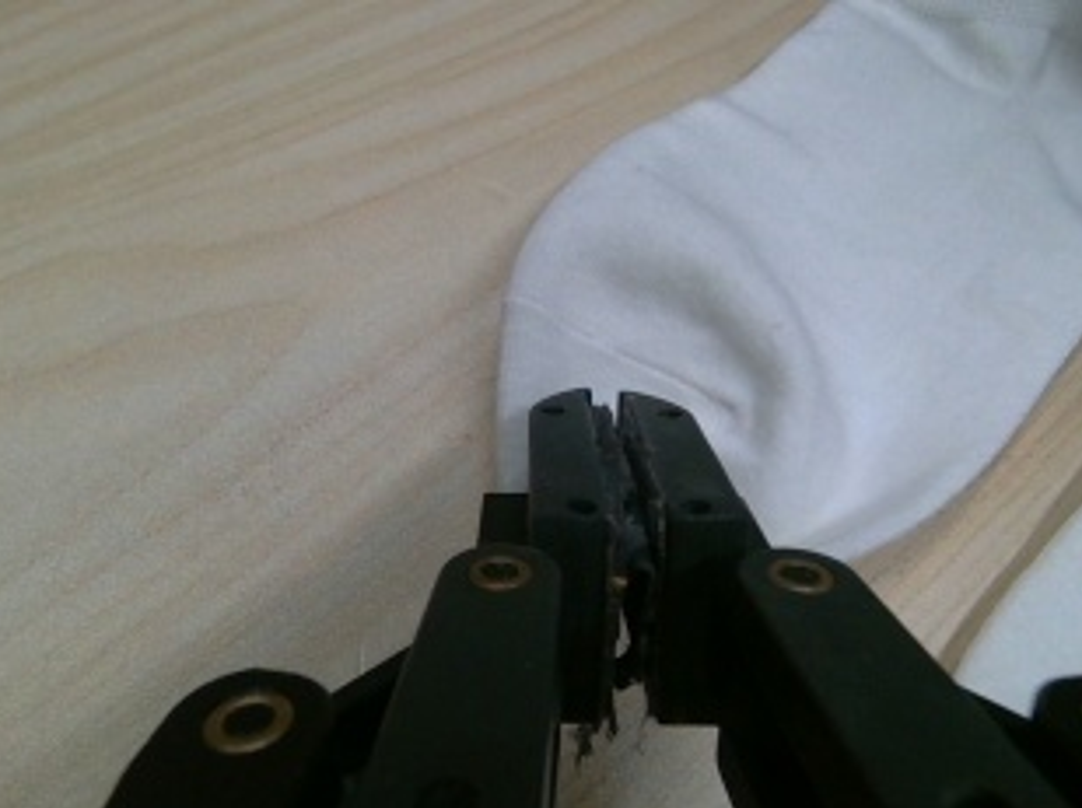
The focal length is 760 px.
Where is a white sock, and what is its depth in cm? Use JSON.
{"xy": [824, 260], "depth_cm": 13.3}
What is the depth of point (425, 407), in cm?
11.8
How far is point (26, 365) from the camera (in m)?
0.110
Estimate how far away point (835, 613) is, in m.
0.063
